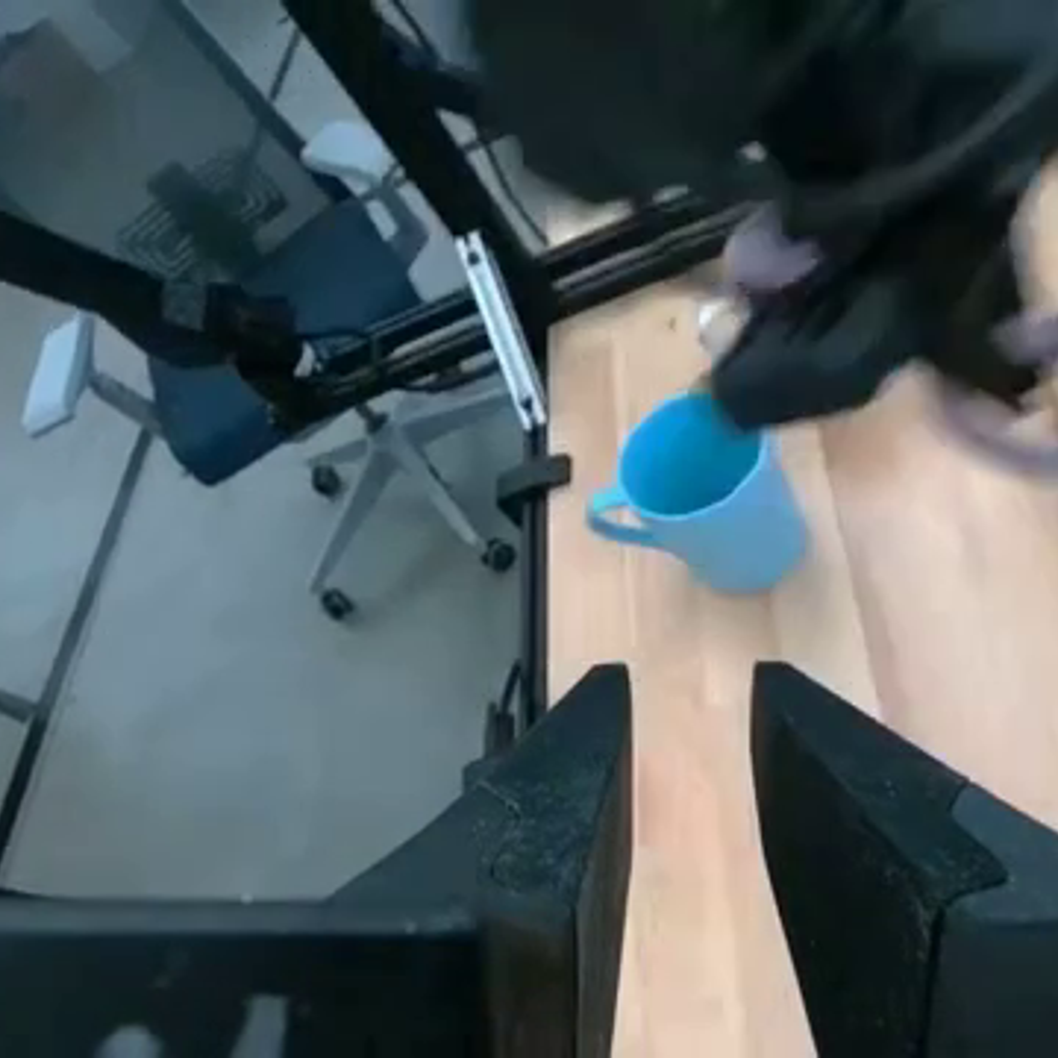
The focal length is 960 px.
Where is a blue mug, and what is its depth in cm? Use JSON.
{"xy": [718, 539], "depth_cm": 51.2}
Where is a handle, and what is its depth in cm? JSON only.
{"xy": [606, 501], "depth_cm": 53.8}
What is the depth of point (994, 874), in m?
0.06
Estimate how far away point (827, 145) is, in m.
0.25
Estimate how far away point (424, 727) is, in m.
1.71
